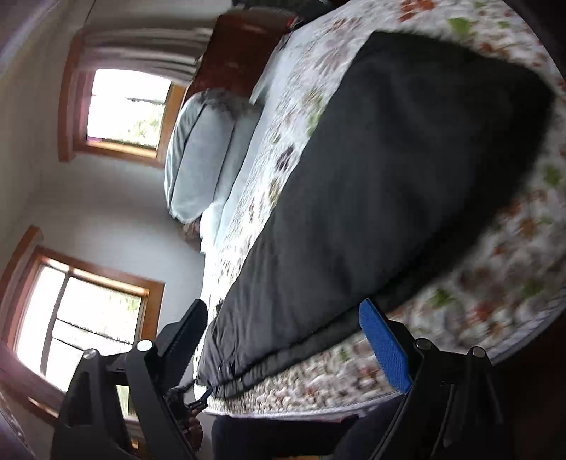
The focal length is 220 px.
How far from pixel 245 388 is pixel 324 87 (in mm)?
554

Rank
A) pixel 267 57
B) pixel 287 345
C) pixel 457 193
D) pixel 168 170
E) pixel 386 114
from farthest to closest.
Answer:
pixel 267 57, pixel 168 170, pixel 287 345, pixel 386 114, pixel 457 193

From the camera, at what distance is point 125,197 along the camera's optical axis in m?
2.099

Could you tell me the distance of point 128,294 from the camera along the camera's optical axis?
65.94 inches

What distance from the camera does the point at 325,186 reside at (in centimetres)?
19.8

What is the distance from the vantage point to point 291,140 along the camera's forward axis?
1.277 ft

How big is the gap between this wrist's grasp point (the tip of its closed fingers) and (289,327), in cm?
10.6

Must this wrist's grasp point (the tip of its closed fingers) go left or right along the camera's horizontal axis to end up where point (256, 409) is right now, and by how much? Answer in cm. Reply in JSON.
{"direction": "left", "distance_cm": 4.9}

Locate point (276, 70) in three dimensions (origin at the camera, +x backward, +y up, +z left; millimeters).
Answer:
(-822, 828, 27)

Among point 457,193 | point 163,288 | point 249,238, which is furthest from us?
point 163,288

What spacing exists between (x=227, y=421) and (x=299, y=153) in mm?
675

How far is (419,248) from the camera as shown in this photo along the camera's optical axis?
105 mm

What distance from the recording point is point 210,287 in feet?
3.566

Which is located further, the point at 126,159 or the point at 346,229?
the point at 126,159

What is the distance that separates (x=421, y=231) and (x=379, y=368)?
9.7cm

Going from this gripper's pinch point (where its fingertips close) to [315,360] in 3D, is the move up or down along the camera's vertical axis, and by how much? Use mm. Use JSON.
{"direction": "down", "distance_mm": 80}

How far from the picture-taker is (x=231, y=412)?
1.391ft

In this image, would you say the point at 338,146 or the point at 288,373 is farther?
the point at 288,373

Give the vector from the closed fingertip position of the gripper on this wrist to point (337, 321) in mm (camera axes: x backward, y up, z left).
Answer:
(-39, -30, -45)

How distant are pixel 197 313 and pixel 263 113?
0.973m

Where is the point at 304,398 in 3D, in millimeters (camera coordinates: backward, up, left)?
(-192, -172, -24)

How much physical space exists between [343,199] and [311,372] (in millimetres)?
169

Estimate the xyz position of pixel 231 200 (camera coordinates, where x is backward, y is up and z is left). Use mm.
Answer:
(-1097, 213, 266)

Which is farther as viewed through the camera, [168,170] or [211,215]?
[211,215]

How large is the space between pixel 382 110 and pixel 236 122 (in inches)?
37.60

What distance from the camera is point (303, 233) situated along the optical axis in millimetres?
223

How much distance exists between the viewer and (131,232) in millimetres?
2029
